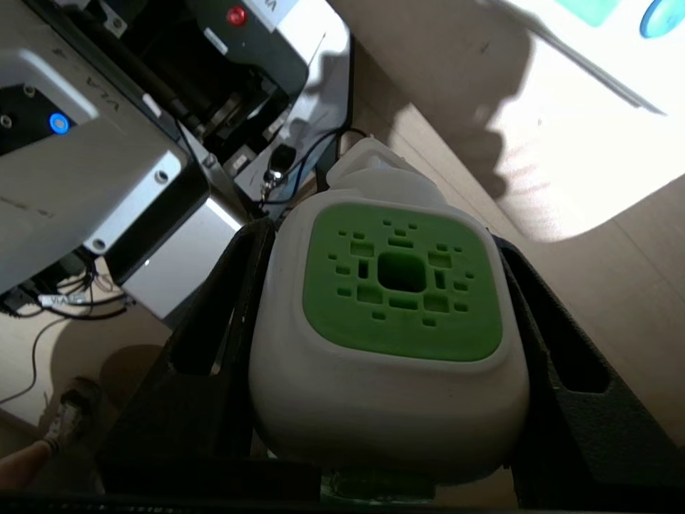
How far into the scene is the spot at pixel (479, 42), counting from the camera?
~9.4 in
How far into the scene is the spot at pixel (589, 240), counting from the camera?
~44.1 in
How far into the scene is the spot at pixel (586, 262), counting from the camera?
~45.0 in
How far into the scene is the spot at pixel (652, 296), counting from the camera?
~45.6 in
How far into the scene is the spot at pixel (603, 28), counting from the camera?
~8.6 in
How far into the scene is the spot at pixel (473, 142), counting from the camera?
~10.6 in
